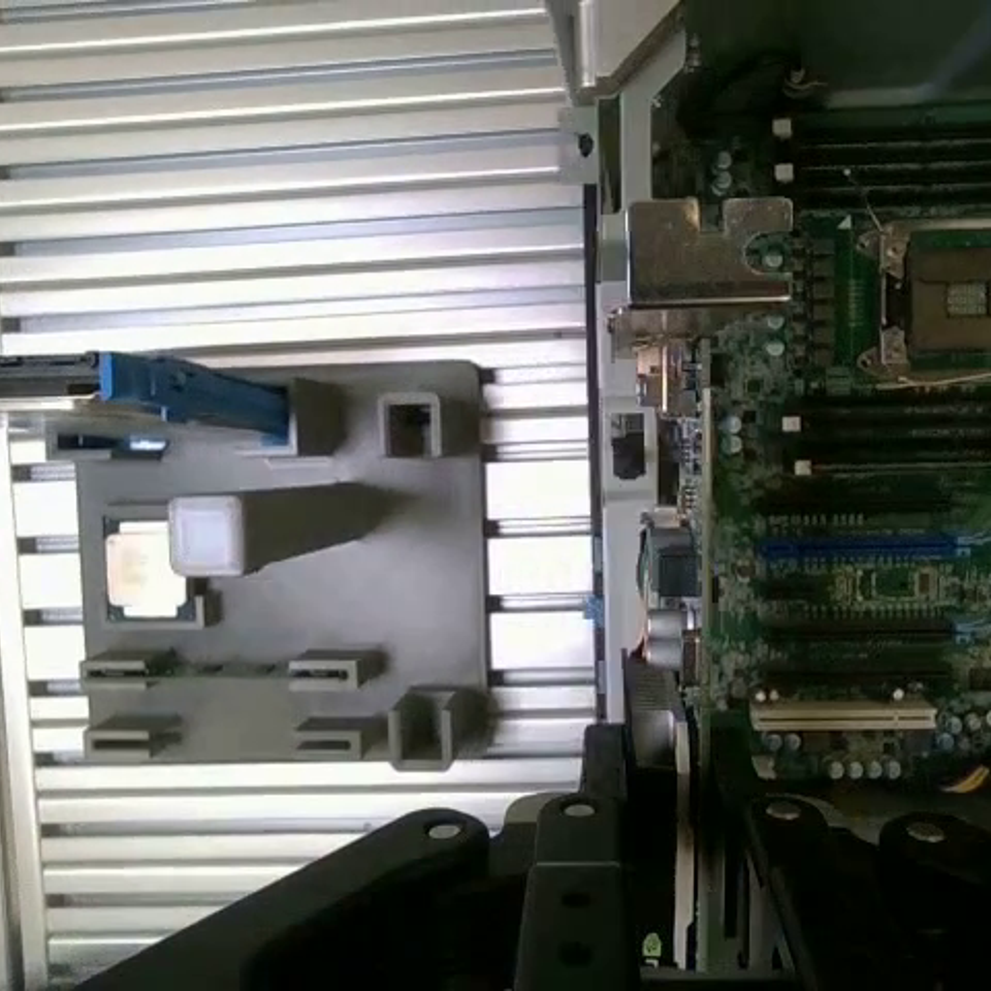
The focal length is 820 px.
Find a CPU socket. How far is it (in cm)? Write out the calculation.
Location: (971, 298)
Endpoints: (969, 220), (971, 369)
Size in the image = √((971 − 969)² + (369 − 220)²) = 149 px
True size ≈ 7.0 cm
Distance = focal length × true size / size in the image = 820 × 7.0 / 149 = 38.5 cm
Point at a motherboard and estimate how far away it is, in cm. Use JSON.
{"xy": [971, 484], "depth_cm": 38.5}
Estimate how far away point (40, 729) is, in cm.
44.5
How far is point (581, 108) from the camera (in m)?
0.256
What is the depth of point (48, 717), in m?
0.444
